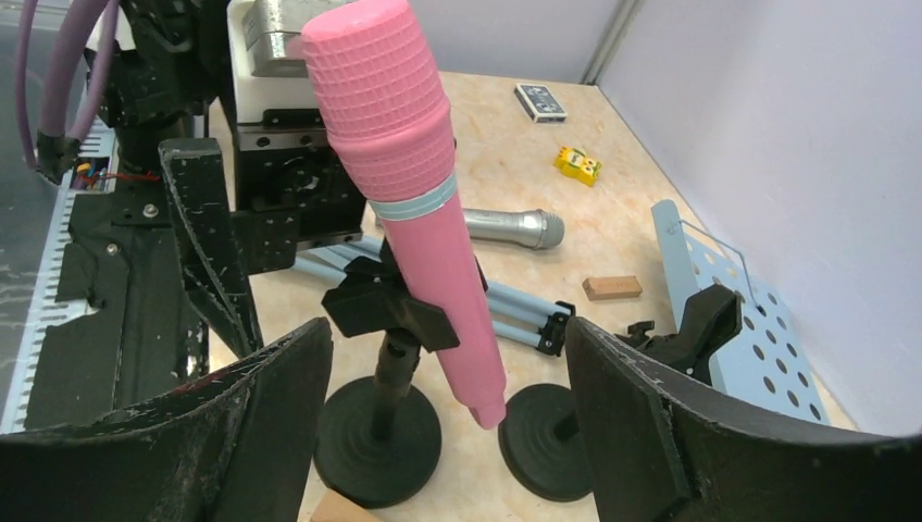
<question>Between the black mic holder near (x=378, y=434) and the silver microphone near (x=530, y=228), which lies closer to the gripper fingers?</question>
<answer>the black mic holder</answer>
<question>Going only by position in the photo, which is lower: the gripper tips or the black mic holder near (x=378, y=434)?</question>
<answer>the black mic holder near (x=378, y=434)</answer>
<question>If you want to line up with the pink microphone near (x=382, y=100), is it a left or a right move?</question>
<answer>left</answer>
